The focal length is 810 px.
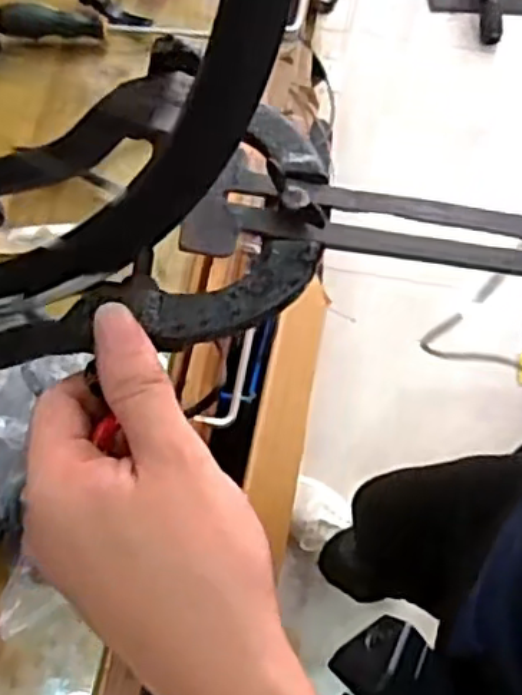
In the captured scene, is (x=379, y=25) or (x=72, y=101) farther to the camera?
(x=379, y=25)

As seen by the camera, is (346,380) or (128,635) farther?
(346,380)

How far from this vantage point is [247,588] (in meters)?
0.245

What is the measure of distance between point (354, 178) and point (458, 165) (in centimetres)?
25.0

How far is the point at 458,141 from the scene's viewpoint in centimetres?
188.0

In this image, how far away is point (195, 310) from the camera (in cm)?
30.2

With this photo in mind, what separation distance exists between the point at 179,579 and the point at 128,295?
0.355ft

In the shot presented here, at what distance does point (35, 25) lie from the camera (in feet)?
2.627

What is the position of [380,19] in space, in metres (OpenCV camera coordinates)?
(0.267, -0.730, 1.868)

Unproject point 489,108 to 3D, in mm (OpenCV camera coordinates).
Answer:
(519, -541, 1887)

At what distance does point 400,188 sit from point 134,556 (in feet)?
5.652

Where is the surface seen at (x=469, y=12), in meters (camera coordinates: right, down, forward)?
(0.481, -0.770, 1.932)

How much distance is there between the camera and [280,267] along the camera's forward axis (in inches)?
12.14

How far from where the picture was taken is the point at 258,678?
9.42 inches

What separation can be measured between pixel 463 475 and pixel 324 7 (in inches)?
53.76

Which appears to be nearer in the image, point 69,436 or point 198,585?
point 198,585

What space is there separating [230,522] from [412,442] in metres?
1.219

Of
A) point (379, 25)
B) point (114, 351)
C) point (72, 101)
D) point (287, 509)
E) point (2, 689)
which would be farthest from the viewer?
point (379, 25)

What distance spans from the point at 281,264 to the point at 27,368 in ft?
1.105

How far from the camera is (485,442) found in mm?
1425

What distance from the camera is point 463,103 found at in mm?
1873

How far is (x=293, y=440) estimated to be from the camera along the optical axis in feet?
4.630

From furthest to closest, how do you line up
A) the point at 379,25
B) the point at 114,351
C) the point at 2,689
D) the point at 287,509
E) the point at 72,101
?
the point at 379,25 > the point at 287,509 > the point at 72,101 > the point at 2,689 > the point at 114,351
